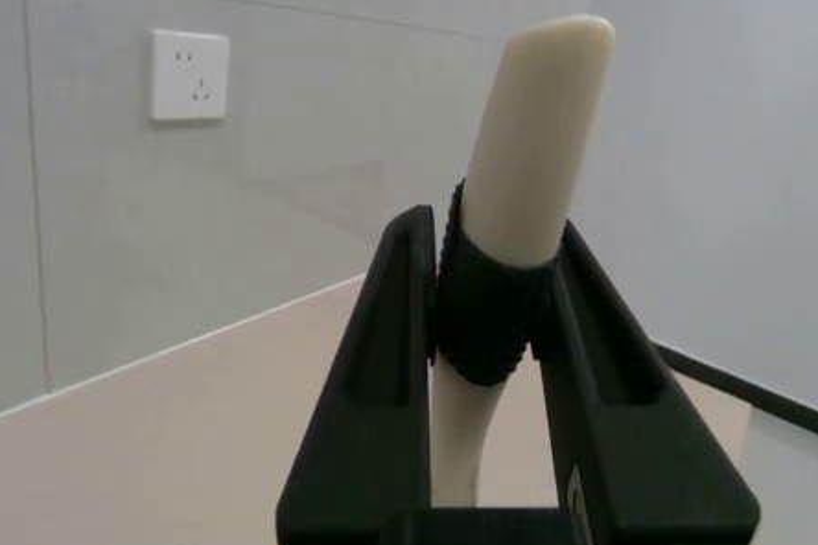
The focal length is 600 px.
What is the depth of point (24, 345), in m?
0.55
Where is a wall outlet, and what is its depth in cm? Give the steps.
Location: (190, 54)
Opposite edges: (188, 118), (191, 33)
Span in pixels = √((191 − 188)² + (118 − 33)²) = 85 px
Real span ≈ 8.4 cm
Distance from the camera = focal length × real span / span in pixels = 600 × 8.4 / 85 = 59.3 cm
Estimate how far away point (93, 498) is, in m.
0.51
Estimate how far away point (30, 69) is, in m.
0.48
